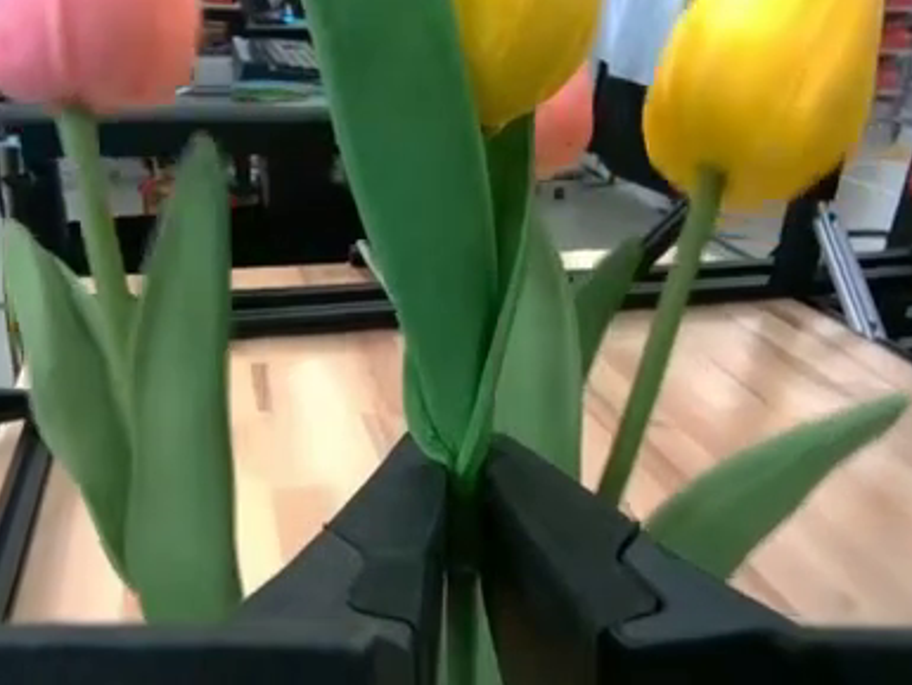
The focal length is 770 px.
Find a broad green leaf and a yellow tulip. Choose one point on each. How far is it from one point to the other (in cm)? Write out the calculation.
Broad green leaf: at (181, 527), depth ≈ 12.4 cm
Yellow tulip: at (759, 95), depth ≈ 12.3 cm
Gap in the image plane ≈ 11.6 cm
Depth gap = 12.4 - 12.3 = 0.1 cm
Total distance = √(gap in the image plane² + depth gap²) = √(11.6² + 0.1²) = 11.6 cm
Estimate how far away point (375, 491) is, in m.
0.08
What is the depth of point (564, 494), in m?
0.08
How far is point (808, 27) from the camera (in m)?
0.12
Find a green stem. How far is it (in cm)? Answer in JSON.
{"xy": [711, 181], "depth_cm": 13.4}
